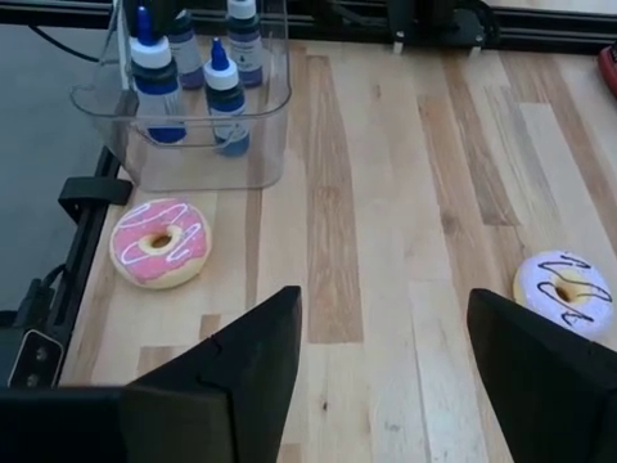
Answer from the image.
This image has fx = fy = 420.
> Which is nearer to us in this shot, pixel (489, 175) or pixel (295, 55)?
It's pixel (489, 175).
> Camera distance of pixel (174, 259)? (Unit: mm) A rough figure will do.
Roughly 351 mm from the viewpoint.
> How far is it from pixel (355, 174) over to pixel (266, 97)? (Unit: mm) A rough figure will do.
Best guess: 151 mm.
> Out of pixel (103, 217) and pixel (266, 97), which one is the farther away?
It would be pixel (266, 97).
